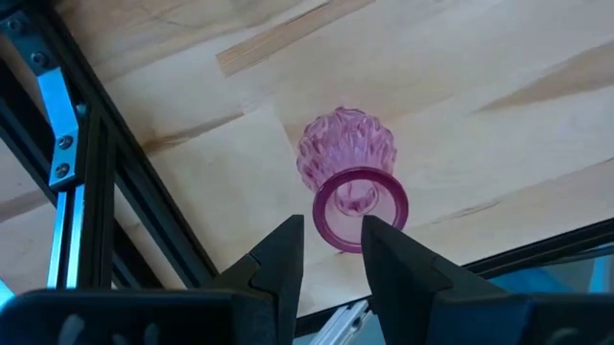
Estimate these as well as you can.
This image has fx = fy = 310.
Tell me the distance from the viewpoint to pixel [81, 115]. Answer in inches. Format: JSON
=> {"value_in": 7.6}
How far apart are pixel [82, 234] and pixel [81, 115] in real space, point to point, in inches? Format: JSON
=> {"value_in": 3.1}
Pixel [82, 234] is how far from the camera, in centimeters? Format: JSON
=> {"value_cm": 16.2}
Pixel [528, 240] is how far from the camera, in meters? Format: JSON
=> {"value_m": 0.251}
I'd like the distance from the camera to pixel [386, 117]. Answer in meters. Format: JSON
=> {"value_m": 0.220}
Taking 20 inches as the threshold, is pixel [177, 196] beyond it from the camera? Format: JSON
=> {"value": false}
